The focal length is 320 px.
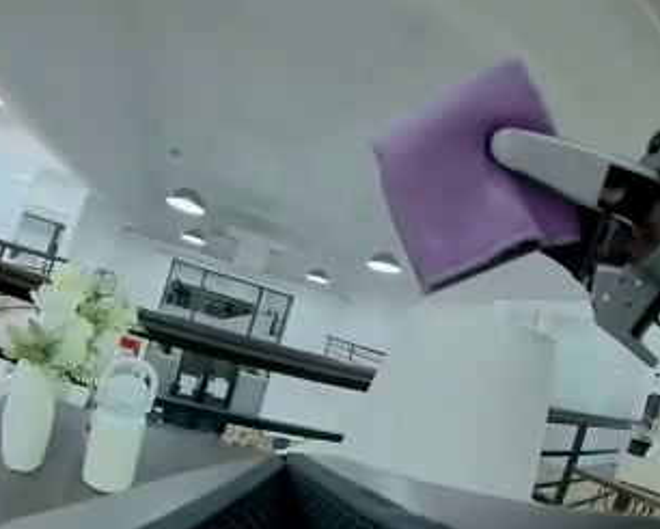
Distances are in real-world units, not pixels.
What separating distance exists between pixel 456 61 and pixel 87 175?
14.777 feet

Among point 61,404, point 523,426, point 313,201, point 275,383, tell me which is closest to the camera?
point 523,426

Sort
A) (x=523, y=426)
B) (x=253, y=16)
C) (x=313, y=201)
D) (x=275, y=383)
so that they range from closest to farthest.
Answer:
(x=523, y=426) < (x=253, y=16) < (x=313, y=201) < (x=275, y=383)

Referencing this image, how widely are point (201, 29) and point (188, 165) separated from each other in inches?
102.35

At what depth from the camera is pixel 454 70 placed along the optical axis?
2678 millimetres

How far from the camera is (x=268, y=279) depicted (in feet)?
24.153

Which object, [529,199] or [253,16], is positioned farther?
[253,16]

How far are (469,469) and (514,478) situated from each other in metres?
0.037

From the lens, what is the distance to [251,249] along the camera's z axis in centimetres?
672.7

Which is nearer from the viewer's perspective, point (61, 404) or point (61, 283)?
point (61, 283)

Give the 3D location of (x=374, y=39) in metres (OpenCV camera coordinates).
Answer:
(0.421, -1.942, 2.569)

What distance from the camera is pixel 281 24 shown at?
8.251 ft

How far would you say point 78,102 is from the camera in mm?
2627

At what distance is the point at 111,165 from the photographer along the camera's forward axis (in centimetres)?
403.1

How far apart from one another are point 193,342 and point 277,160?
409.4 centimetres

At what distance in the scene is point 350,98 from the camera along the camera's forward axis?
324.3 centimetres

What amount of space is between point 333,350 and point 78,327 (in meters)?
7.633

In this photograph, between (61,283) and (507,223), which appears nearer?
(507,223)

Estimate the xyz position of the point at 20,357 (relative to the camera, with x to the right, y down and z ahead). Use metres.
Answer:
(-0.416, 0.121, 0.315)

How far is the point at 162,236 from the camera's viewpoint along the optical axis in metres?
6.396

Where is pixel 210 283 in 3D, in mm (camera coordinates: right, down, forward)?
(-2609, 409, 6792)

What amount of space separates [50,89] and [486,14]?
3712 mm

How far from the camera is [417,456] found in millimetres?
170
